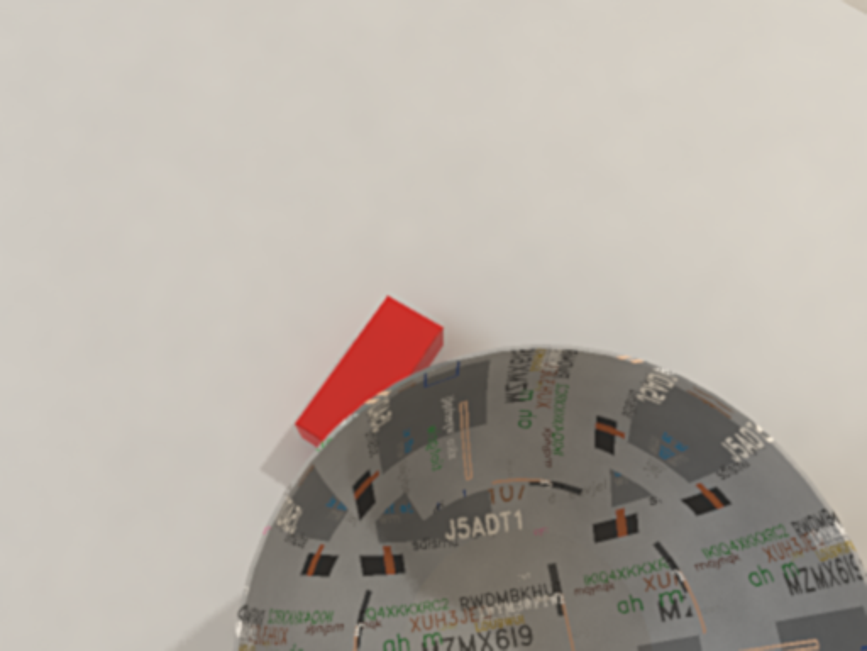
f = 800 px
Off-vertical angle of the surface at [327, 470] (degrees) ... 5
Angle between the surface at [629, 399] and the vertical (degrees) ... 8
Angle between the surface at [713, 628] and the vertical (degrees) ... 40
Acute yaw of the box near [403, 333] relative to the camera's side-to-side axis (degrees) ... 58
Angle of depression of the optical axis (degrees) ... 66
